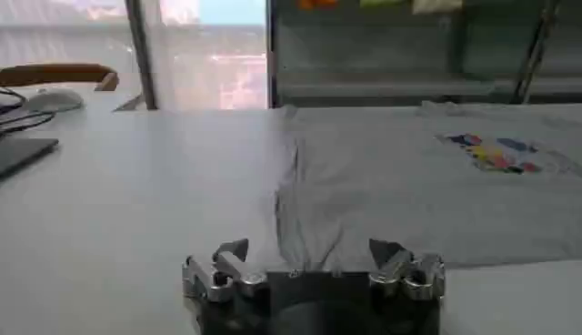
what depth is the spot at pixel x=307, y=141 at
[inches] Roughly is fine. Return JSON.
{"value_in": 19}
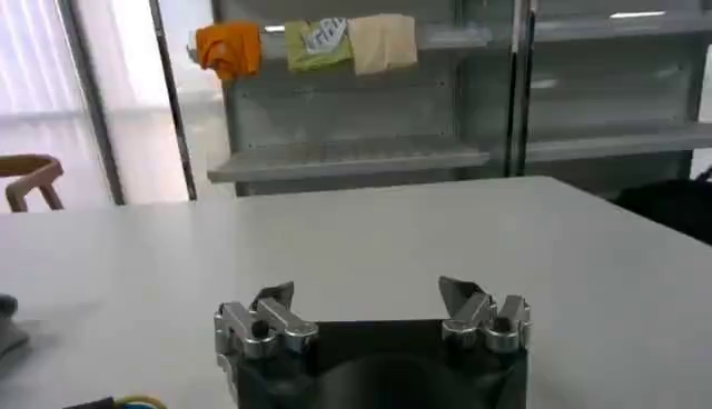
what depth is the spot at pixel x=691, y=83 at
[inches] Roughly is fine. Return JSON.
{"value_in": 61}
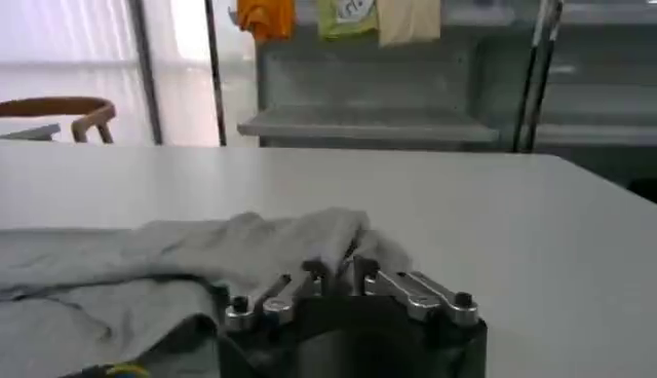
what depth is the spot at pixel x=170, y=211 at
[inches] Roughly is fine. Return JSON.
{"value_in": 15}
